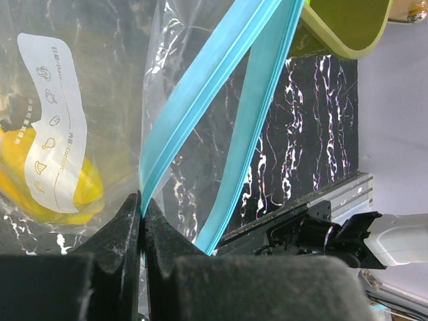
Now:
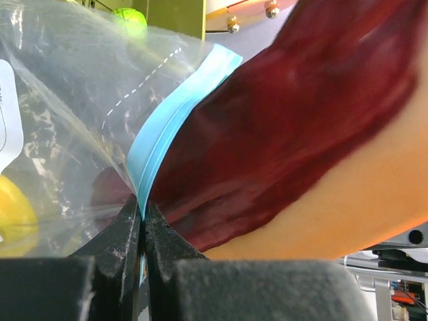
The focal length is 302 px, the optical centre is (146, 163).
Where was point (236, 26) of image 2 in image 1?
[422, 14]
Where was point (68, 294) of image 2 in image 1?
on the gripper
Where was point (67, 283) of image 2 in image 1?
on the gripper
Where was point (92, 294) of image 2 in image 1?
on the gripper
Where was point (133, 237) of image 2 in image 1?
on the gripper
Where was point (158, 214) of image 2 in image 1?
on the gripper
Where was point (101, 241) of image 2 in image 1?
on the gripper
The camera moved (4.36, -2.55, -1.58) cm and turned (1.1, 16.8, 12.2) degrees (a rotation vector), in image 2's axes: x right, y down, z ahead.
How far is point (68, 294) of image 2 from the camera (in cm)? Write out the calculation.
In image 1: it moves with the camera, so can't triangulate
Depth ≈ 3.2 cm
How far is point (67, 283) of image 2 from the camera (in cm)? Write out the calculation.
In image 1: it moves with the camera, so can't triangulate
Depth ≈ 3.3 cm
